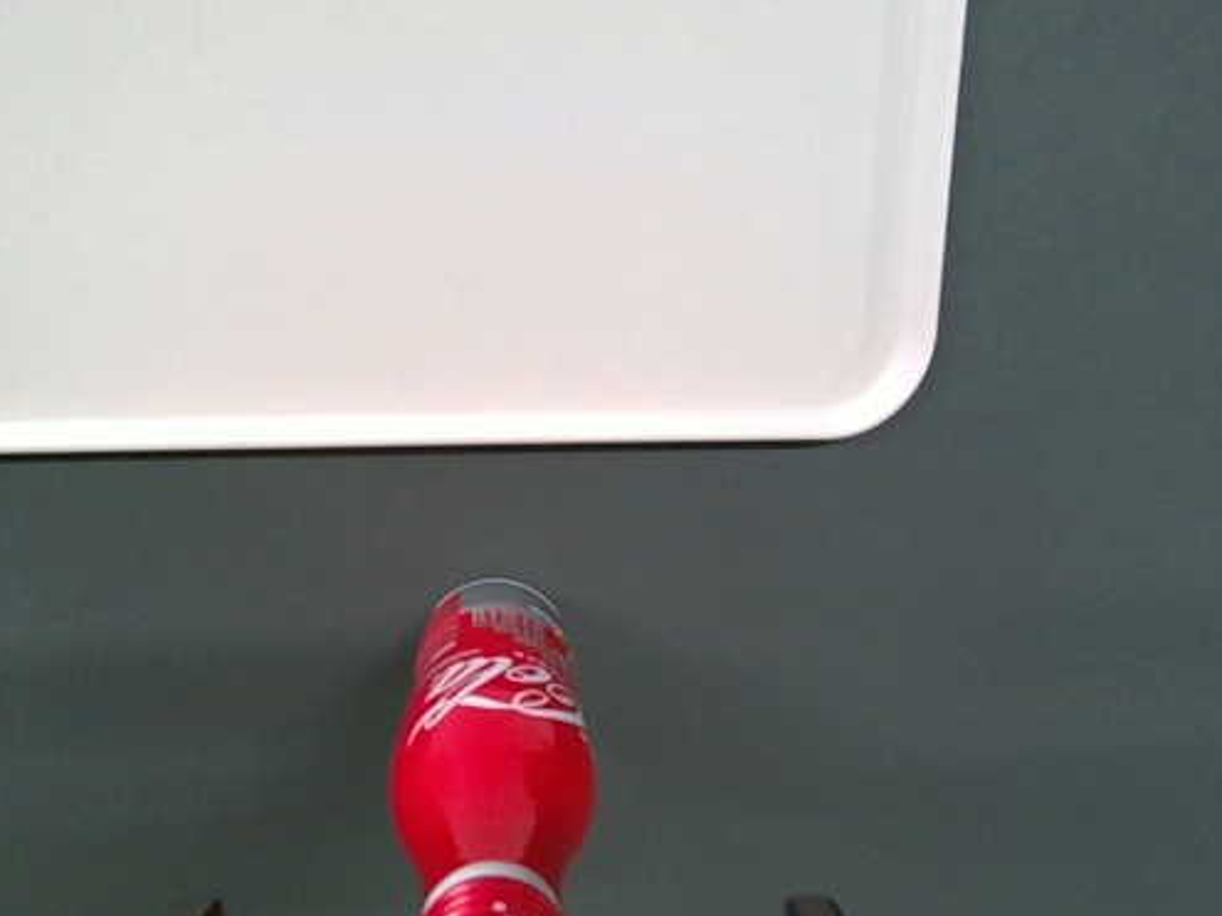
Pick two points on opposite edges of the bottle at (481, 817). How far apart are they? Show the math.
Actual span ~ 4.7 cm
Endpoints: (393, 817), (591, 817)
Span in the image = 591 - 393 = 198 px
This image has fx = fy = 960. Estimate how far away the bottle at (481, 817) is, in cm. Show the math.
Depth = focal length * actual span / span in the image = 960 * 4.7 / 198 = 22.8 cm
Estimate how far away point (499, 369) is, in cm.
31.7
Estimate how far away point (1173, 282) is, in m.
0.33
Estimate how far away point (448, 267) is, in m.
0.31
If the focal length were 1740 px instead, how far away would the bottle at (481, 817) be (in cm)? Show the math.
Depth = focal length * actual span / span in the image = 1740 * 4.7 / 198 = 41.3 cm
